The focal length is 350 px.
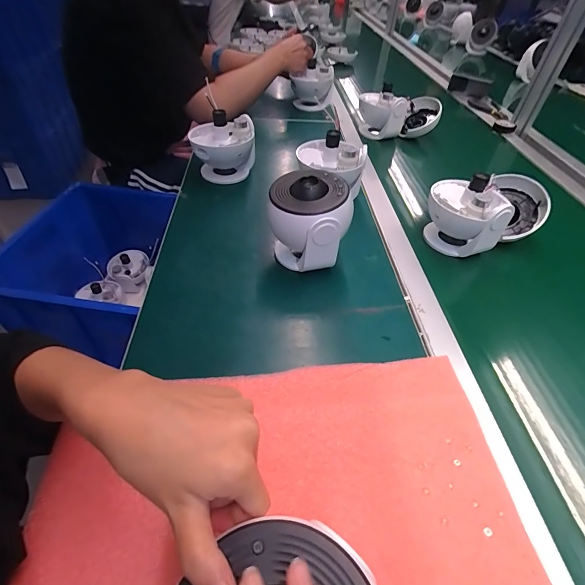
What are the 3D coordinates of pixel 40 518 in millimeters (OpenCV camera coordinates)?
(-197, 176, 269)

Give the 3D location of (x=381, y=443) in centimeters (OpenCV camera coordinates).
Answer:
(8.3, 14.1, 32.3)

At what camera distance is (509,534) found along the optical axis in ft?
0.904

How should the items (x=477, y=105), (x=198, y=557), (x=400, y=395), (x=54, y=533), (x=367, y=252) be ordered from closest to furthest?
1. (x=198, y=557)
2. (x=54, y=533)
3. (x=400, y=395)
4. (x=367, y=252)
5. (x=477, y=105)

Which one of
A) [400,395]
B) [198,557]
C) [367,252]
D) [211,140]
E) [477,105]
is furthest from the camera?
[477,105]

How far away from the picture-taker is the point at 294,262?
1.665ft

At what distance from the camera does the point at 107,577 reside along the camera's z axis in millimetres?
246

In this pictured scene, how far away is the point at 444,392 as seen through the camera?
1.178 ft

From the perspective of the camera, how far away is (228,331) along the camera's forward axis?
440mm

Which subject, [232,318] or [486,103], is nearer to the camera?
[232,318]

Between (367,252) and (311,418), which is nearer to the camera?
(311,418)

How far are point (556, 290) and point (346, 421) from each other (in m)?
0.442

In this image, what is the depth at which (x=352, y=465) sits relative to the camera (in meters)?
0.310

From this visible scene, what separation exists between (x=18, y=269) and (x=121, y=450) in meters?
0.820

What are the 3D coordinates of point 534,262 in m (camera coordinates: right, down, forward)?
(0.392, -0.049, 0.560)

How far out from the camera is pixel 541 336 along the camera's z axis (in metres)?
0.550

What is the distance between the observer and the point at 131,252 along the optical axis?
1.038 metres

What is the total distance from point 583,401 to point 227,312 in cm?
55.1

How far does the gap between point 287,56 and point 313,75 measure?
0.079m

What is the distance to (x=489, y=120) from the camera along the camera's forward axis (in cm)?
99.7

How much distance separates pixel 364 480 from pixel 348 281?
0.863 ft

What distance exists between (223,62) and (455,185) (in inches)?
36.05

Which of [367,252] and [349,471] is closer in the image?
[349,471]
